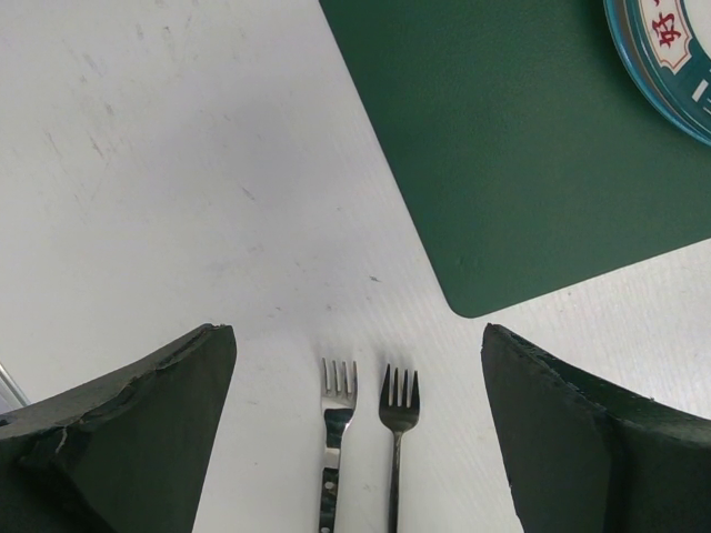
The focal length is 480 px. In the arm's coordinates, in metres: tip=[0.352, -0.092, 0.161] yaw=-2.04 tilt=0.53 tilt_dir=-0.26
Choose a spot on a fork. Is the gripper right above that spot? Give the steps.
Fork: pixel (340, 388)
Where the gripper would land: (387, 215)
Error right in the picture ≈ -0.030 m
Error up in the picture ≈ -0.120 m
Picture right, in the arm's axes = (cos(yaw), sin(yaw)) = (cos(-2.04), sin(-2.04)) = (-0.452, -0.892)
Picture up, in the arm's axes = (-sin(yaw), cos(yaw)) = (0.892, -0.452)
Move = error right · picture right + error up · picture up = -0.030 · (-0.452, -0.892) + (-0.120) · (0.892, -0.452) = (-0.093, 0.081) m
Target = tip + move = (0.352, -0.092) + (-0.093, 0.081) = (0.259, -0.011) m
Length of the move = √((-0.093)² + 0.081²) = 0.123 m
Lined up (within 0.02 m)? 0.123 ≥ 0.02, so no
